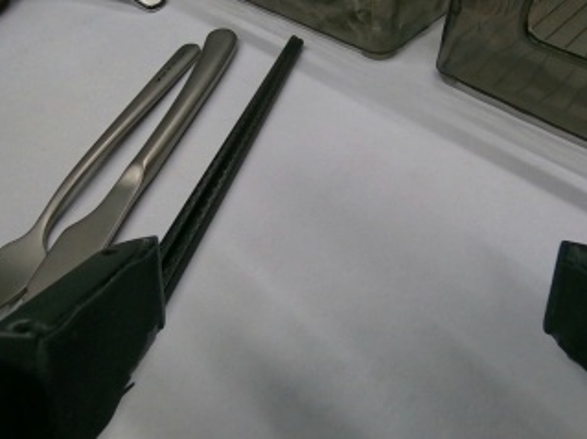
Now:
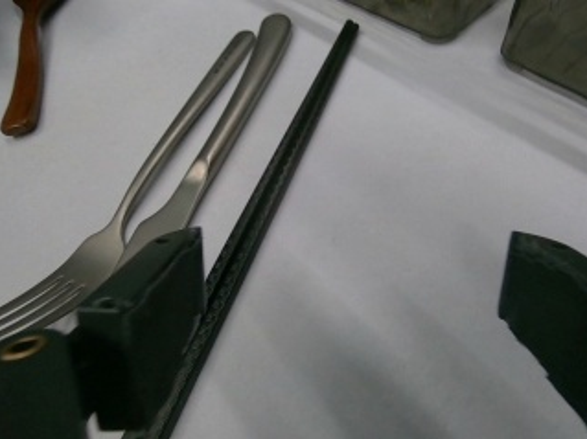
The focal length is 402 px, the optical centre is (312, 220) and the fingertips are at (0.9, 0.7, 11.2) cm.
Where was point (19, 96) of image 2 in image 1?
out of view
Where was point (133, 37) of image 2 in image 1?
[73, 48]
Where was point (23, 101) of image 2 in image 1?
out of view
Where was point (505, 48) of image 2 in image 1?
[440, 63]
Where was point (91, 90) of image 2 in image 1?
[22, 97]
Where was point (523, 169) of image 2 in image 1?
[460, 172]
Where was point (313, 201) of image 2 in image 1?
[254, 203]
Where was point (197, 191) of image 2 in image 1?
[131, 195]
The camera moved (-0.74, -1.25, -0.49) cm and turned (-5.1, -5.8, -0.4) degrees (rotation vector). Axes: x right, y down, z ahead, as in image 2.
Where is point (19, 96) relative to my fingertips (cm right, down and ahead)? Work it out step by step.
Same point in image 1: out of view, so can't triangulate
Estimated depth ≈ 21.7 cm
Right of the camera ≈ -16.0 cm
Down from the camera ≈ -6.8 cm
Offset = (right, down, depth) - fingertips = (-16.0, -6.8, 21.7) - (0.9, 0.7, 11.2) = (-16.9, -7.5, 10.5) cm
Between the fingers? no
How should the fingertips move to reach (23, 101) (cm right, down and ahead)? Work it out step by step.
Same point in image 1: out of view, so can't triangulate
Estimated depth ≈ 21.4 cm
Right of the camera ≈ -15.6 cm
Down from the camera ≈ -6.4 cm
Offset = (right, down, depth) - fingertips = (-15.6, -6.4, 21.4) - (0.9, 0.7, 11.2) = (-16.5, -7.1, 10.2) cm
Between the fingers? no
